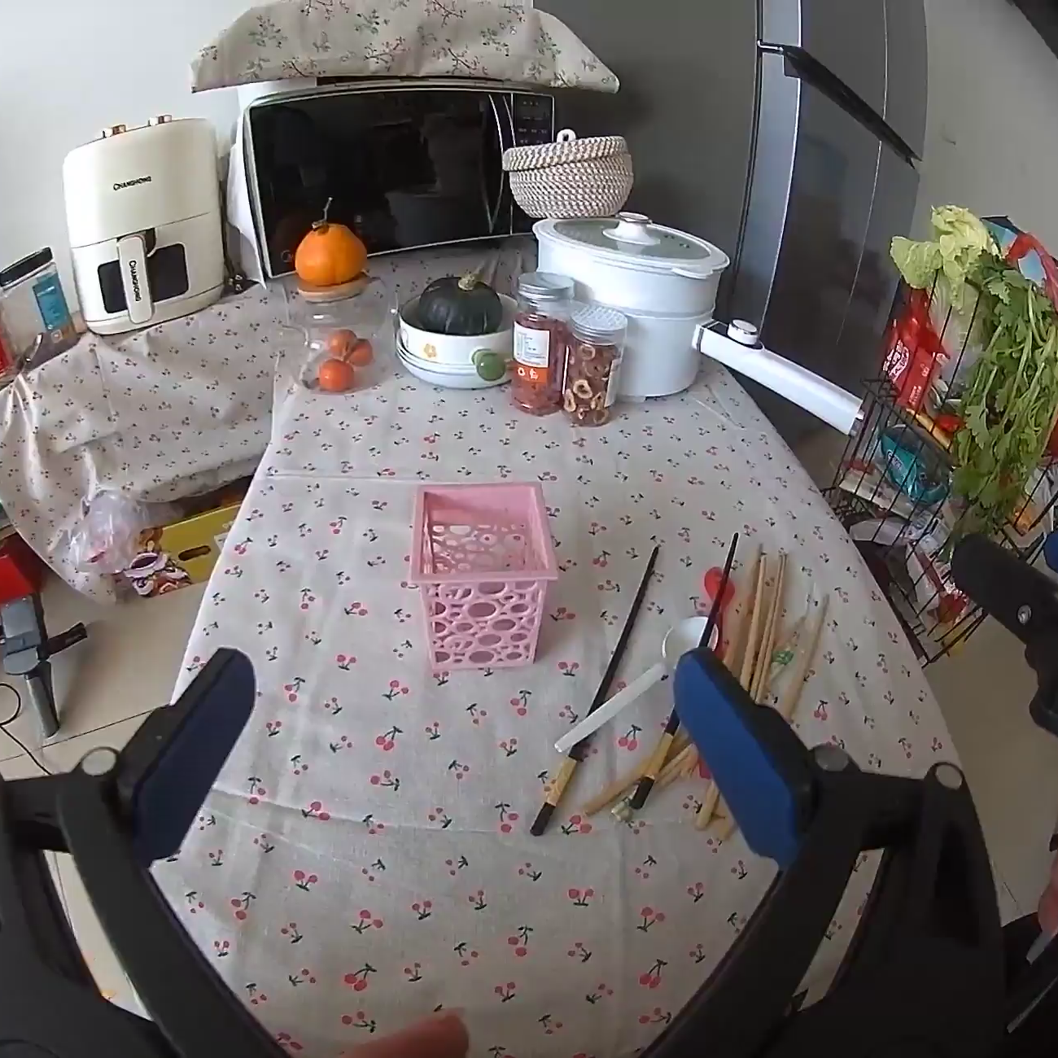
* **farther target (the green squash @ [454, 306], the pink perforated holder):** green squash
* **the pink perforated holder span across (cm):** 7.6
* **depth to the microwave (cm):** 54.9
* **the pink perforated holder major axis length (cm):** 11.7
